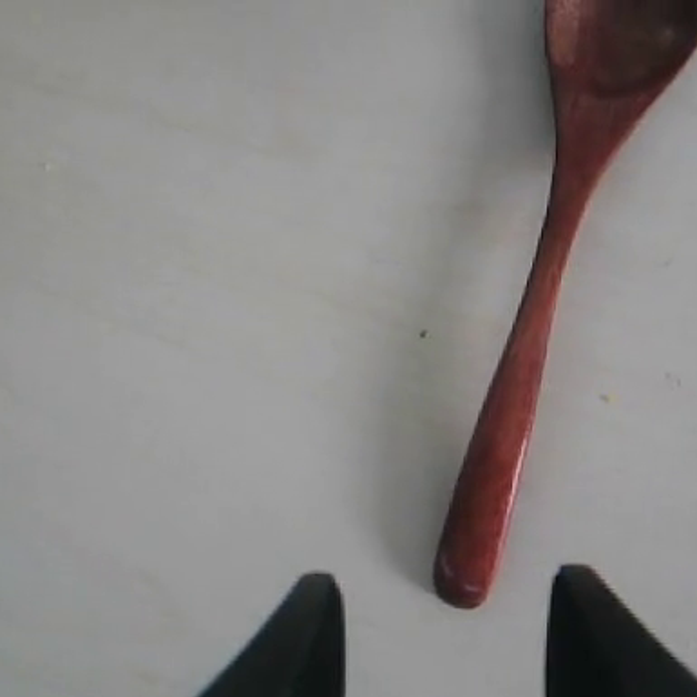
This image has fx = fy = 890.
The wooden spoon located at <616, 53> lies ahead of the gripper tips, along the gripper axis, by 13.1 cm.
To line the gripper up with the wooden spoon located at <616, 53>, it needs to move 4.3 cm right.
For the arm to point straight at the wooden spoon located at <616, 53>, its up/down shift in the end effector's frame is 7.4 cm up.
